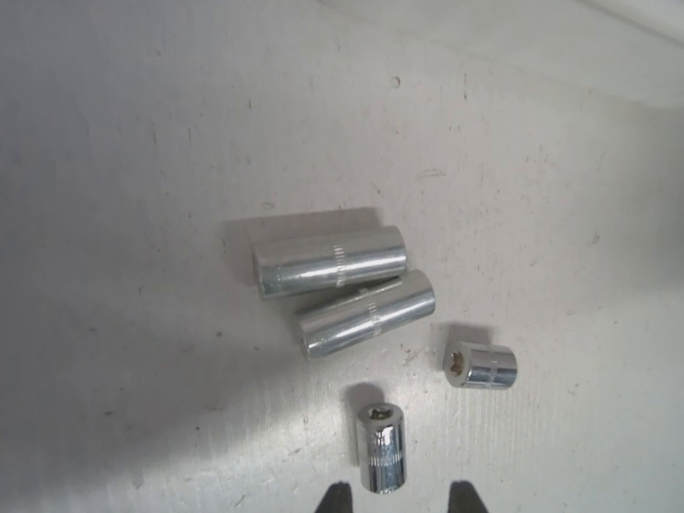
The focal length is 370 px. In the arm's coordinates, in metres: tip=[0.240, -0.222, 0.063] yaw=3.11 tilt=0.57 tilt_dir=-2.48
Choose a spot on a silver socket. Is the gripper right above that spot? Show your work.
Silver socket: at (378, 421)
Going straight down, the gripper lands at: (323, 413)
Offset right in the image ≈ 0.019 m
Offset up in the image ≈ -0.003 m
Image right, in the arm's axes = (cos(yaw), sin(yaw)) = (cos(3.11), sin(3.11)) = (-1.000, 0.032)
Image up, in the arm's axes = (-sin(yaw), cos(yaw)) = (-0.032, -1.000)
Move = offset right · image right + offset up · image up = 0.019 · (-1.000, 0.032) + (-0.003) · (-0.032, -1.000) = (-0.019, 0.004) m
Goal = tip + move = (0.240, -0.222) + (-0.019, 0.004) = (0.221, -0.218) m
Length of the move = √((-0.019)² + 0.004²) = 0.019 m
Lined up (within 0.02 m)? 0.019 < 0.02, so yes
